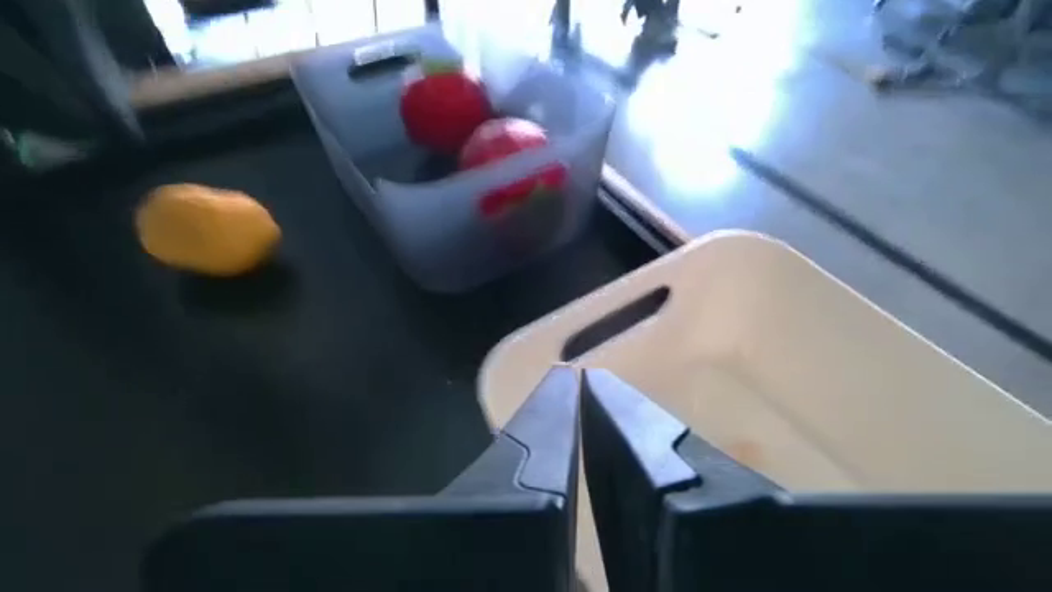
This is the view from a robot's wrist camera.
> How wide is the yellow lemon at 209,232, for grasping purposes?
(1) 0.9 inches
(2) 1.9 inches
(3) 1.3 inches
2
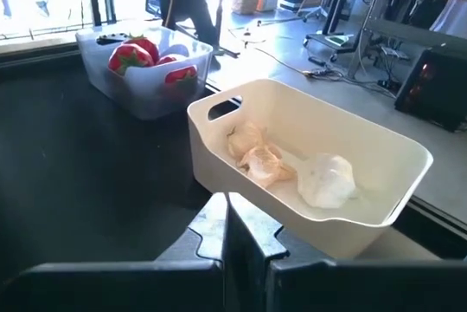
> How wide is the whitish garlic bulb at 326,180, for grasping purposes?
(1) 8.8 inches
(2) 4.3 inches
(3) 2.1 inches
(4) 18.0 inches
3
